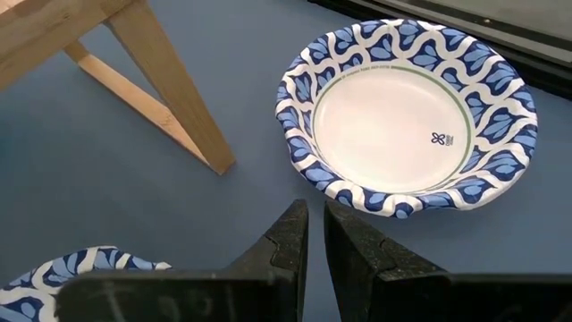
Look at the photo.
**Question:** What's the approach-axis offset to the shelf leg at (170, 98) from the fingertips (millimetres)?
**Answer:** 78

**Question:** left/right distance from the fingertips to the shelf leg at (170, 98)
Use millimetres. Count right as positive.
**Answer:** -83

